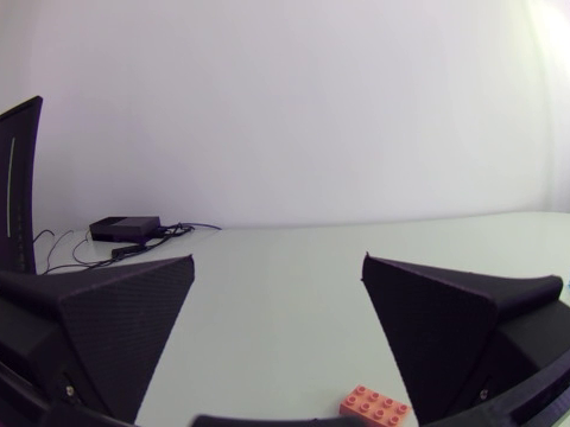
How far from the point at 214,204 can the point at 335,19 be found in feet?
2.255

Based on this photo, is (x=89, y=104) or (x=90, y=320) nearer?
(x=90, y=320)

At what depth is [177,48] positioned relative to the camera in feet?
2.299

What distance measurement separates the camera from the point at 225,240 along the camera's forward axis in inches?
29.17

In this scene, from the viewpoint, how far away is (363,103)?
0.703 m

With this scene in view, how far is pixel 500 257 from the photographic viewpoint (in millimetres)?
448

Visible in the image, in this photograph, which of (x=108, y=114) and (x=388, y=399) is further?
(x=108, y=114)

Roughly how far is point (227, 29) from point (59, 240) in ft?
3.102

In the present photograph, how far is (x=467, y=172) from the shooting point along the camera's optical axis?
2.356 ft

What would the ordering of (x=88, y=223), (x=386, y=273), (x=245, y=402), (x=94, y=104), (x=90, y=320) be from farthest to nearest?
(x=88, y=223) → (x=94, y=104) → (x=245, y=402) → (x=386, y=273) → (x=90, y=320)

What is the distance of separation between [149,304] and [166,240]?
726mm

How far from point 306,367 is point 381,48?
0.801 m

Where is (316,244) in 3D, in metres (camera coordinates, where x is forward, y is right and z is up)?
(0.659, 0.077, -0.078)

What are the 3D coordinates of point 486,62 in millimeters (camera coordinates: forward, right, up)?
(605, 684, 484)

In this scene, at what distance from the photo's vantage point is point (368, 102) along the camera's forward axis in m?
0.701

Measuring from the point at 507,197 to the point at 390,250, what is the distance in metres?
0.585

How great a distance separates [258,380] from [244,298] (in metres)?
0.188

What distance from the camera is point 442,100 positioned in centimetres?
66.9

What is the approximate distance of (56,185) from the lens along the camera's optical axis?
888 millimetres

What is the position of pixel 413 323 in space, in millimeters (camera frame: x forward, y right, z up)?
(73, 40, -35)

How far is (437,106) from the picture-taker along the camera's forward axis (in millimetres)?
676

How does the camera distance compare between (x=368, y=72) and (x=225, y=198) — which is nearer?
(x=368, y=72)

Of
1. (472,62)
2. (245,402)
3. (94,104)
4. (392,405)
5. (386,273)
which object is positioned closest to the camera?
(386,273)
